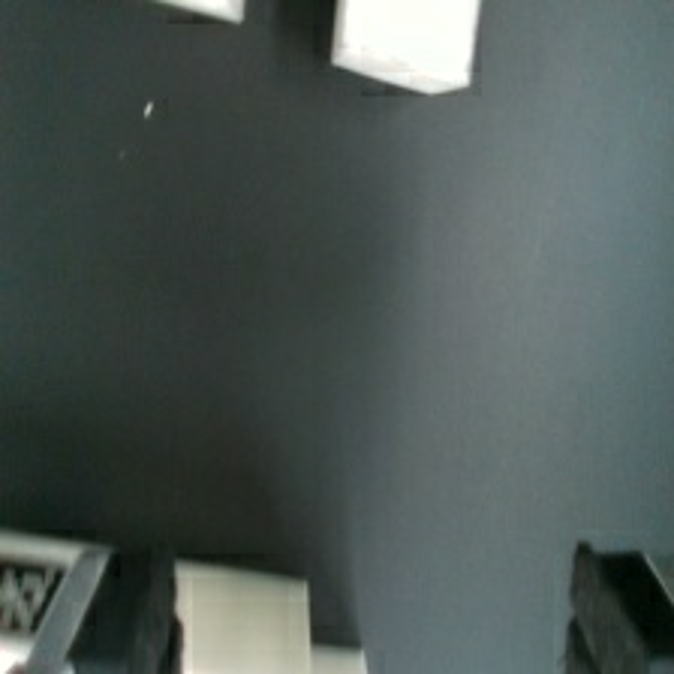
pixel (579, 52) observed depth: 15 cm
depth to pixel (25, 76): 13 cm
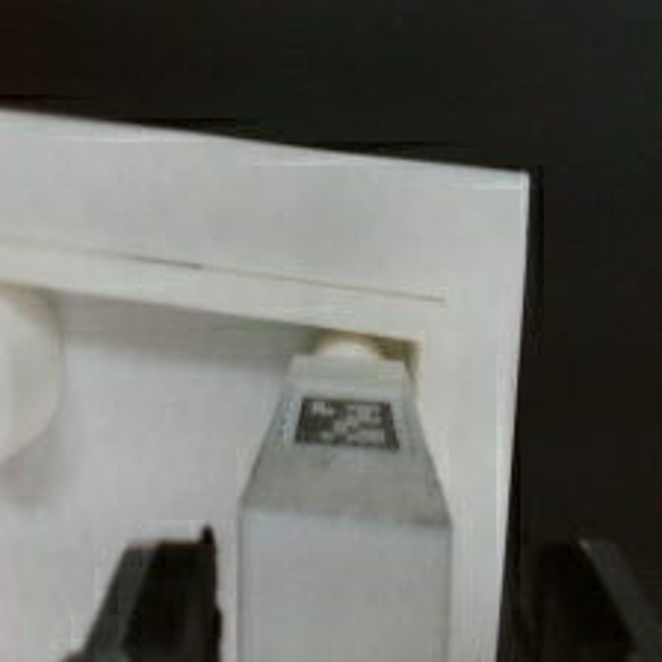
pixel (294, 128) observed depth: 15 cm
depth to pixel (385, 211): 13 cm
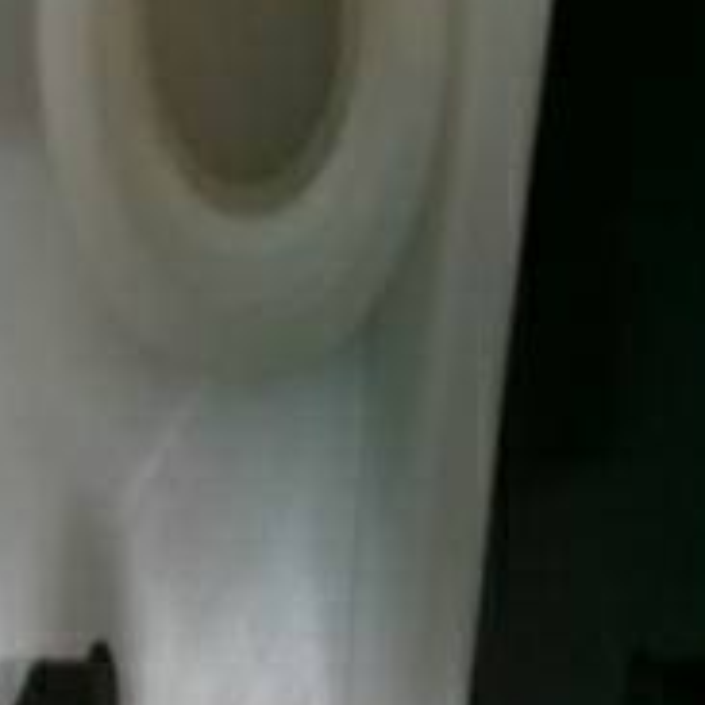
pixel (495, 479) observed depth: 9 cm
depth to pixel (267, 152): 8 cm
